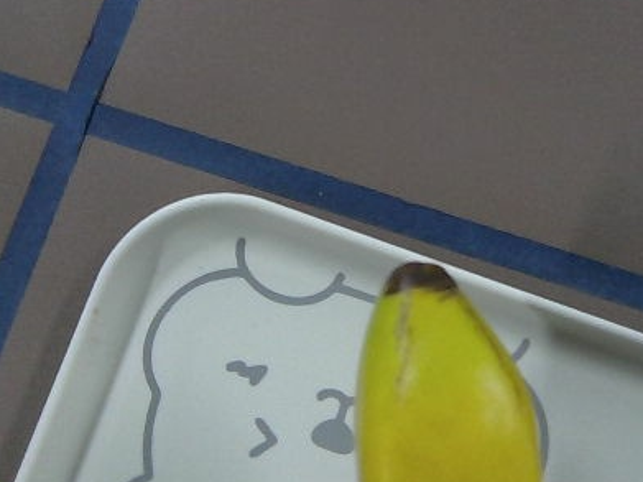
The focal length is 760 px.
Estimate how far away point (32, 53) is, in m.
0.223
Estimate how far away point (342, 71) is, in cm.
22.5
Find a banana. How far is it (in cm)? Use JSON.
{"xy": [449, 471], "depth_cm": 12.8}
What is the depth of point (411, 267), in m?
0.154
